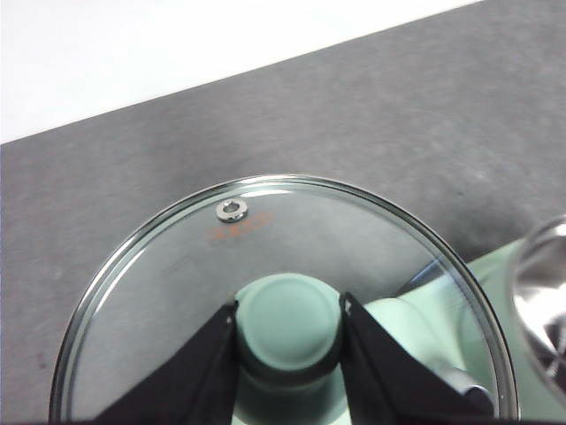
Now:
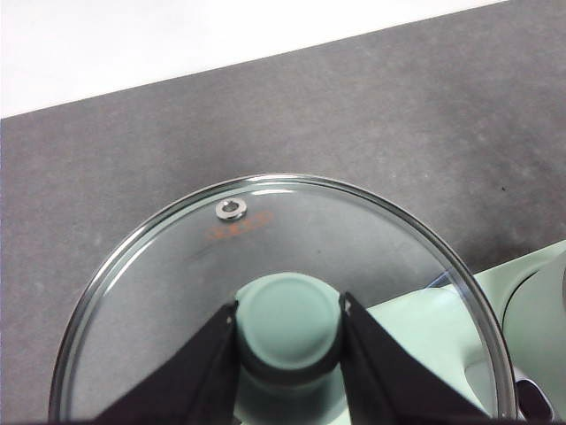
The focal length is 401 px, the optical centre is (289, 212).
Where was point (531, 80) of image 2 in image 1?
[481, 84]
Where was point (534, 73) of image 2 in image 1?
[484, 77]
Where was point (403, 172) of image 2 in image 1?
[361, 183]
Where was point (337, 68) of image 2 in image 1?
[291, 85]
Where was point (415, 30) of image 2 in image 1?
[366, 44]
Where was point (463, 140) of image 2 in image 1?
[418, 148]
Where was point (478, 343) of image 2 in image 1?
hidden
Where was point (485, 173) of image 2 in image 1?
[441, 178]
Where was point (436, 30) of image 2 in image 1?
[386, 42]
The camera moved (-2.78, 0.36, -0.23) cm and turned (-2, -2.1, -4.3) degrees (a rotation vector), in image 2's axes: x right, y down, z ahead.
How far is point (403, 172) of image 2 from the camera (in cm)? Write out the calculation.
Match in image 1: (361, 183)
Lens distortion: small
With the camera's turn undone = (361, 183) rotated by (2, 2.1, 4.3) degrees = (379, 175)
Disparity in x = 379 - 403 = -24 px
Pixels from centre = 379 - 289 = 90 px
Depth = (focal length * move right - pixels from centre * move ahead) / disparity = (401 * (-2.78) - 90 * (-0.23)) / (-24) = (-1114.78 - (-20.7)) / (-24) = -1094.08 / (-24) = 45.6 cm
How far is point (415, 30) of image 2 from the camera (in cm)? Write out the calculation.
Match in image 1: (366, 44)
Lens distortion: small
With the camera's turn undone = (366, 44) rotated by (2, 2.1, 4.3) degrees = (396, 33)
Disparity in x = 396 - 415 = -19 px
Pixels from centre = 396 - 289 = 107 px
Depth = (focal length * move right - pixels from centre * move ahead) / disparity = (401 * (-2.78) - 107 * (-0.23)) / (-19) = (-1114.78 - (-24.61)) / (-19) = -1090.17 / (-19) = 57.4 cm
